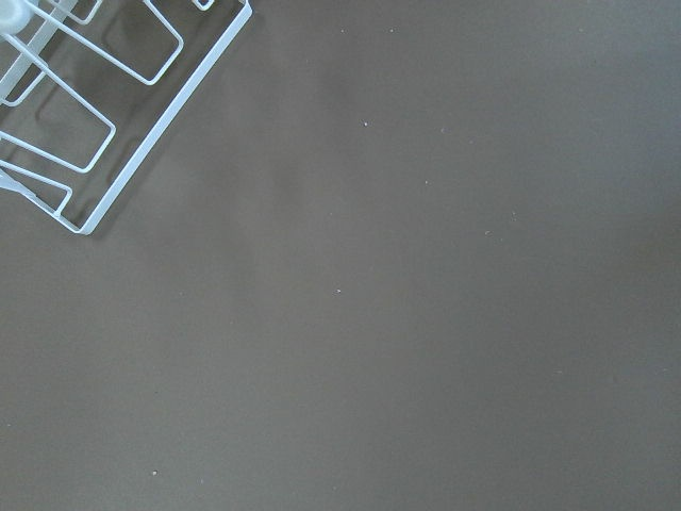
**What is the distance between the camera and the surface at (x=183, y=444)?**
38.0 centimeters.

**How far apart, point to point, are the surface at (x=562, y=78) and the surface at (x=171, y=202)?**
31.6 centimeters.

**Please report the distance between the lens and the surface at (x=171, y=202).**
38.9 centimeters.

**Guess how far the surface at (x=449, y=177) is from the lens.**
37.9 centimeters.

